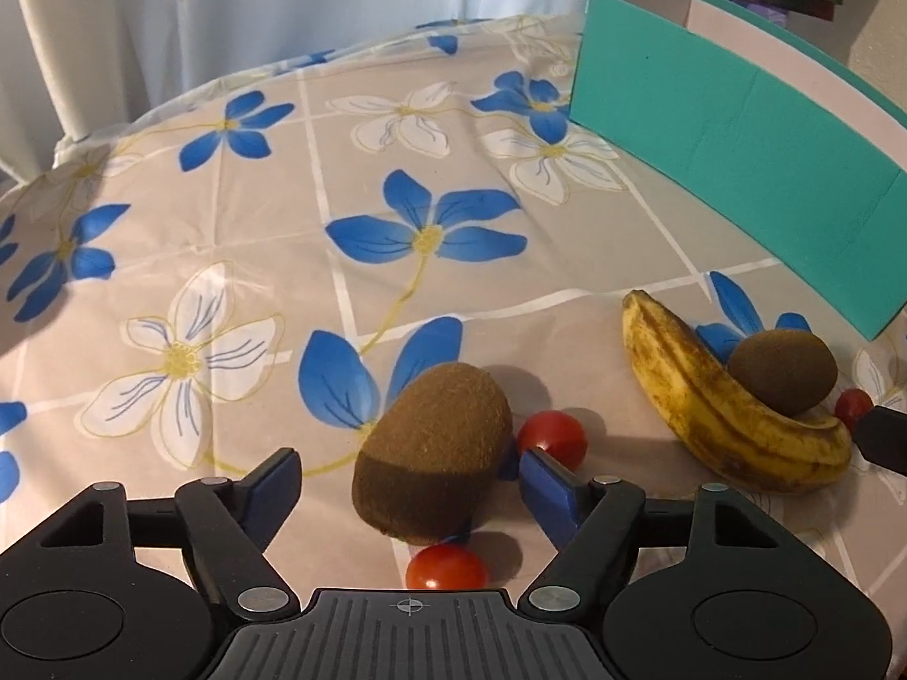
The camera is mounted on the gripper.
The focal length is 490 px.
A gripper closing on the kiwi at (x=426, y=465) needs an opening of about 0.045 m.
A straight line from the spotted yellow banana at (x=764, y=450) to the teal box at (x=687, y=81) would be 0.226 m long.
